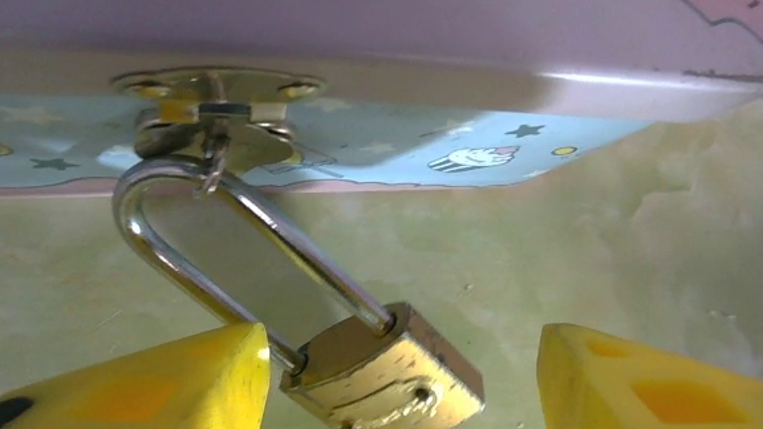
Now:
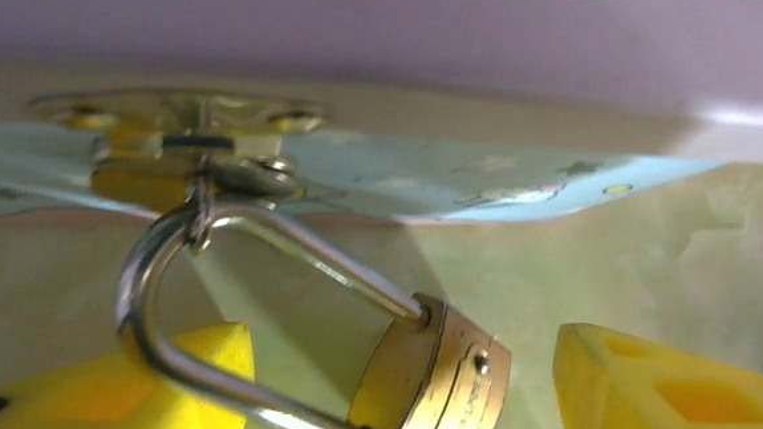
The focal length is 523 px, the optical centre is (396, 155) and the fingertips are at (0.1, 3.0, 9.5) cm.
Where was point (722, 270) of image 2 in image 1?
[671, 227]
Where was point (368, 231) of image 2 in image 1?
[355, 196]
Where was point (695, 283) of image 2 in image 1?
[647, 239]
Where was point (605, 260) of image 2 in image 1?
[566, 219]
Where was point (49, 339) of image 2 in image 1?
[88, 293]
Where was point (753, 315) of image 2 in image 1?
[699, 267]
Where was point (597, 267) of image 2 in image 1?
[559, 225]
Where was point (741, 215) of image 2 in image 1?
[688, 179]
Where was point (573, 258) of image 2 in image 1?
[538, 217]
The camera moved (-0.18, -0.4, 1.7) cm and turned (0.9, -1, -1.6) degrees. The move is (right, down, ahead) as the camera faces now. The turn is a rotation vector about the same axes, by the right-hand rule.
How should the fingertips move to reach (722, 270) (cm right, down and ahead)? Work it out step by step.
Match in image 1: (671, 227)
Lens distortion: small
With the camera's turn undone = (671, 227) rotated by (-0.9, 1, 1.6) degrees = (681, 244)
Parallax in x = 681 − 722 = -41 px
Pixels from centre = 681 − 396 = 285 px
Depth = (focal length × move right − pixels from centre × move ahead) / parallax = (523 × (-0.18) − 285 × 1.7) / (-41) = (-94.14 − 484.5) / (-41) = -578.64 / (-41) = 14.1 cm
Right of the camera = (x − centre x) × depth / focal length = (722 − 396) × 14.1 / 523 = 8.8 cm
Down from the camera = (y − centre y) × depth / focal length = (270 − 155) × 14.1 / 523 = 3.1 cm
Offset = (right, down, depth) − fingertips = (8.8, 3.1, 14.1) − (0.1, 3.0, 9.5) = (8.7, 0.1, 4.6) cm
Is that point where the fingertips would close? no
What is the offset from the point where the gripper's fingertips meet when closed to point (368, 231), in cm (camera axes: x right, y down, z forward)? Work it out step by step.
Match in image 1: (355, 196)
Lens distortion: small
With the camera's turn undone = (355, 196) rotated by (-0.9, 1, 1.6) degrees = (363, 203)
Parallax in y = 203 − 231 = -28 px
Pixels from centre = 203 − 155 = 48 px
Depth = (focal length × move down − pixels from centre × move ahead) / parallax = (523 × (-0.4) − 48 × 1.7) / (-28) = (-209.2 − 81.6) / (-28) = -290.8 / (-28) = 10.4 cm
Right of the camera = (x − centre x) × depth / focal length = (368 − 396) × 10.4 / 523 = -0.6 cm
Down from the camera = (y − centre y) × depth / focal length = (231 − 155) × 10.4 / 523 = 1.5 cm
Offset = (right, down, depth) − fingertips = (-0.6, 1.5, 10.4) − (0.1, 3.0, 9.5) = (-0.7, -1.5, 0.9) cm
Is that point where the fingertips would close? maybe
